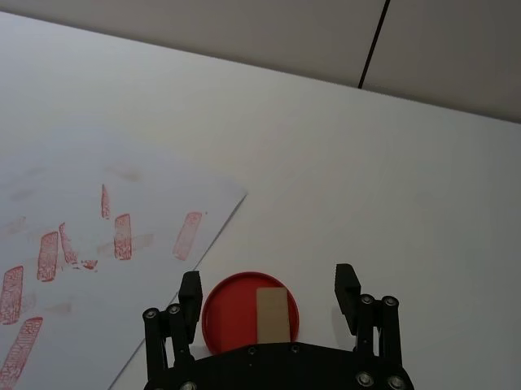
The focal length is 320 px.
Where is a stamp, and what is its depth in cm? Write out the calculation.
Position in the image: (187, 235)
Opposite edges: (178, 259), (195, 212)
Size in the image = sqrt((195 - 178)**2 + (259 - 212)**2) = 50 px
Actual size ~ 4.2 cm
Depth = focal length * actual size / size in the image = 320 * 4.2 / 50 = 26.9 cm
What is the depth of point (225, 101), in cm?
35.9
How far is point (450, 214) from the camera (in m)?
0.282
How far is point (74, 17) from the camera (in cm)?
43.2
